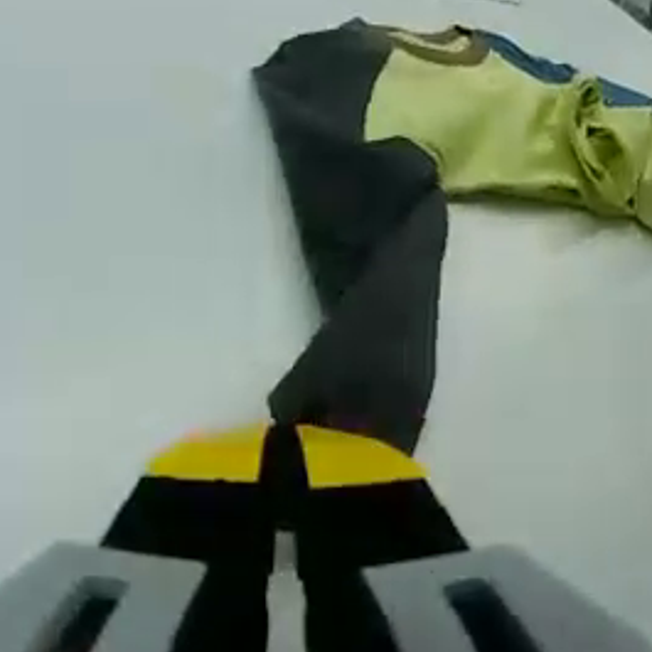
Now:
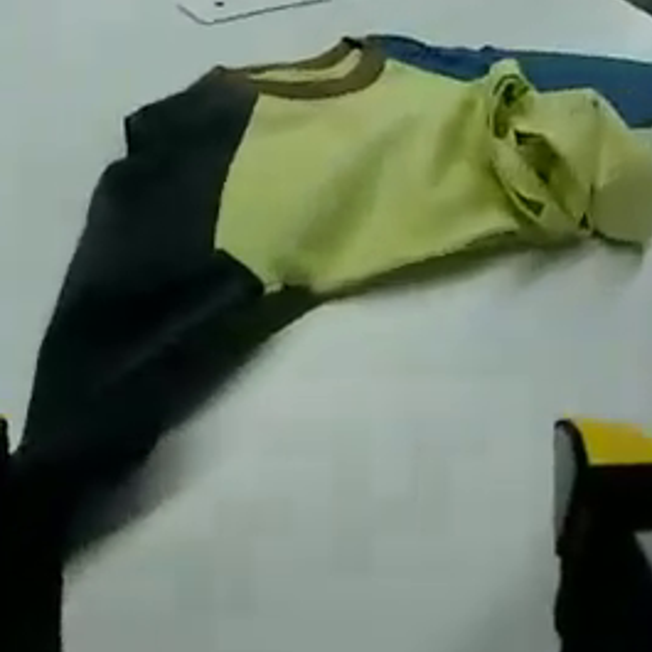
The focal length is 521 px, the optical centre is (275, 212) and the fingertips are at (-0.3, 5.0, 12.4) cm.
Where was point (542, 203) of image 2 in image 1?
[604, 174]
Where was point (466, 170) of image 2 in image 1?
[549, 140]
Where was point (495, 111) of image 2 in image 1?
[577, 104]
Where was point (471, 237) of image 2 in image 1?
[549, 182]
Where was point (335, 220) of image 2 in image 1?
[456, 144]
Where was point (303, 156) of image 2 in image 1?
[429, 97]
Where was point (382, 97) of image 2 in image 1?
[487, 74]
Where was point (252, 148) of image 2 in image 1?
[387, 84]
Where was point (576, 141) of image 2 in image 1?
[634, 141]
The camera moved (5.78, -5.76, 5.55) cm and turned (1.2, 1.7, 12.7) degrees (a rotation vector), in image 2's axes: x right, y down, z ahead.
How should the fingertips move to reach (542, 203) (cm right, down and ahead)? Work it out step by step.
Match in image 1: (604, 174)
Lens distortion: too large to triangulate
Depth ≈ 23.7 cm
Right of the camera ≈ 13.4 cm
Down from the camera ≈ -0.5 cm
Offset = (right, down, depth) - fingertips = (13.4, -0.5, 23.7) - (-0.3, 5.0, 12.4) = (13.7, -5.5, 11.3) cm
Would the fingertips close on that exact spot? no
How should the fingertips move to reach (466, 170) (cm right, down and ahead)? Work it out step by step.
Match in image 1: (549, 140)
Lens distortion: too large to triangulate
Depth ≈ 26.3 cm
Right of the camera ≈ 10.1 cm
Down from the camera ≈ -2.2 cm
Offset = (right, down, depth) - fingertips = (10.1, -2.2, 26.3) - (-0.3, 5.0, 12.4) = (10.4, -7.2, 13.9) cm
Would the fingertips close on that exact spot? no
